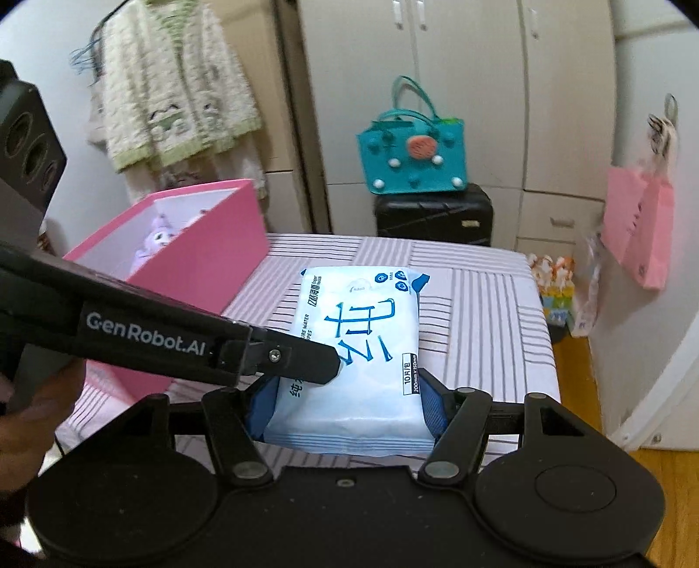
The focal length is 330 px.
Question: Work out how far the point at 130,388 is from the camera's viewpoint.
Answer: That's 0.216 m.

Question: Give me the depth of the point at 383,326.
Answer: Around 0.155 m.

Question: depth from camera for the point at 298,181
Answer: Approximately 1.239 m.

